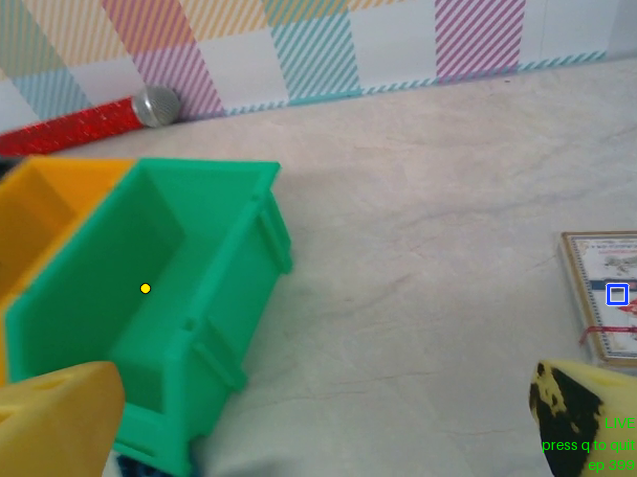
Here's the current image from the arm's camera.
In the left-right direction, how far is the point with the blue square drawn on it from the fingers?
Probably 16.6 cm to the right.

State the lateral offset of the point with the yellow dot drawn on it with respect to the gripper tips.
From here, 13.6 cm to the left.

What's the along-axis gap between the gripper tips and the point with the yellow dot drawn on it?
I'd say 19.6 cm.

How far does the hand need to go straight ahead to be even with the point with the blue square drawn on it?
12.2 cm in the pointing direction.

